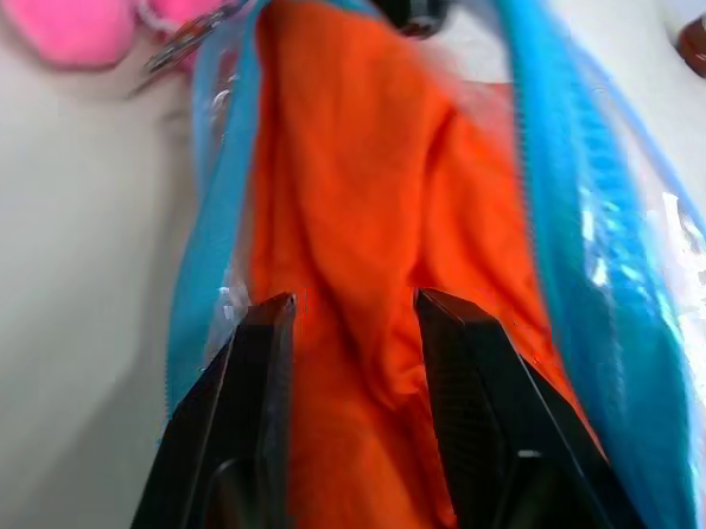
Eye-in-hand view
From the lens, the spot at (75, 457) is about 11.1 cm away.
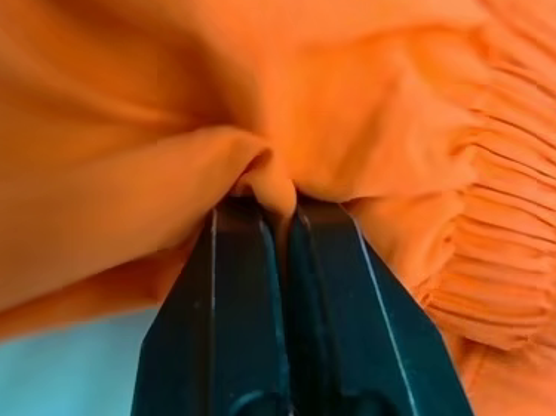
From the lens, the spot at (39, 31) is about 7.9 cm away.
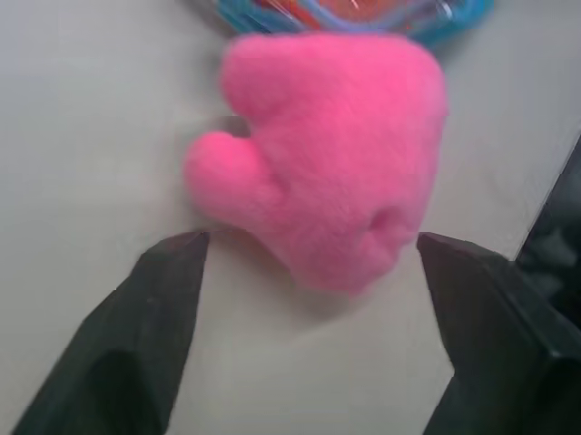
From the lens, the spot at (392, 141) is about 10.1 cm away.
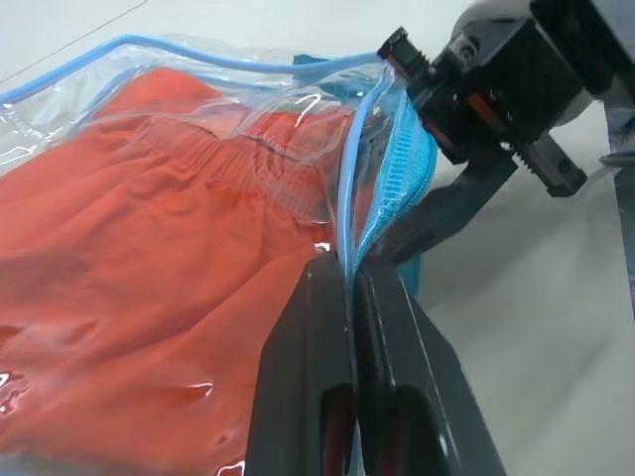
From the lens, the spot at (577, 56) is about 13.7 cm away.
